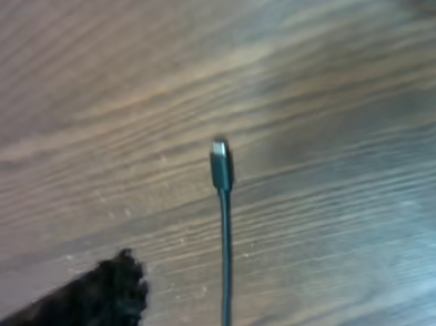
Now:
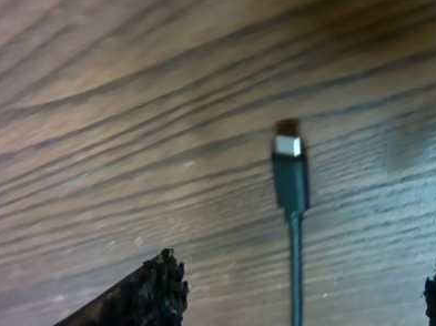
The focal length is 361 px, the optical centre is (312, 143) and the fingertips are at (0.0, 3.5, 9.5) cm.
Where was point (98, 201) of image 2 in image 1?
[105, 182]
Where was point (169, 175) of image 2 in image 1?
[150, 166]
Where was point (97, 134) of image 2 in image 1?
[110, 138]
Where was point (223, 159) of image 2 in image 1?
[183, 156]
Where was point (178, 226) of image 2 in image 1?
[154, 201]
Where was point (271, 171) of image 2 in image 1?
[209, 164]
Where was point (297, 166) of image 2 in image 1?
[223, 161]
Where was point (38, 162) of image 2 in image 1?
[71, 155]
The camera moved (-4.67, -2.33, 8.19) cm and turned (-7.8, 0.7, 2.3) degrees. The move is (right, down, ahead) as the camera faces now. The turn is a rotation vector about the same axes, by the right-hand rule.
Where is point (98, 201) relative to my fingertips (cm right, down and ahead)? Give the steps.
In image 1: (105, 182)
Lens distortion: small
Corrected for the turn = (105, 182) rotated by (7.8, -0.7, -2.3) degrees = (101, 141)
Disparity in y = 141 − 201 = -60 px
Pixels from centre = 141 − 143 = -2 px
Depth = (focal length × move down − pixels from centre × move ahead) / disparity = (361 × (-2.33) − (-2) × 8.19) / (-60) = (-841.13 − (-16.38)) / (-60) = -824.75 / (-60) = 13.7 cm
Right of the camera = (x − centre x) × depth / focal length = (98 − 312) × 13.7 / 361 = -8.1 cm
Down from the camera = (y − centre y) × depth / focal length = (201 − 143) × 13.7 / 361 = 2.2 cm
Offset = (right, down, depth) − fingertips = (-8.1, 2.2, 13.7) − (0.0, 3.5, 9.5) = (-8.1, -1.3, 4.2) cm
If I closed now, would that point be between the fingertips? no
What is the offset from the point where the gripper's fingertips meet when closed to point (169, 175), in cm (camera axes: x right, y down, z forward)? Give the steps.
In image 1: (150, 166)
Lens distortion: small
Corrected for the turn = (150, 166) rotated by (7.8, -0.7, -2.3) degrees = (145, 123)
Disparity in y = 123 − 175 = -52 px
Pixels from centre = 123 − 143 = -20 px
Depth = (focal length × move down − pixels from centre × move ahead) / disparity = (361 × (-2.33) − (-20) × 8.19) / (-52) = (-841.13 − (-163.8)) / (-52) = -677.33 / (-52) = 13.0 cm
Right of the camera = (x − centre x) × depth / focal length = (169 − 312) × 13.0 / 361 = -5.1 cm
Down from the camera = (y − centre y) × depth / focal length = (175 − 143) × 13.0 / 361 = 1.2 cm
Offset = (right, down, depth) − fingertips = (-5.1, 1.2, 13.0) − (0.0, 3.5, 9.5) = (-5.1, -2.3, 3.5) cm
If I closed now, would that point be between the fingertips? no
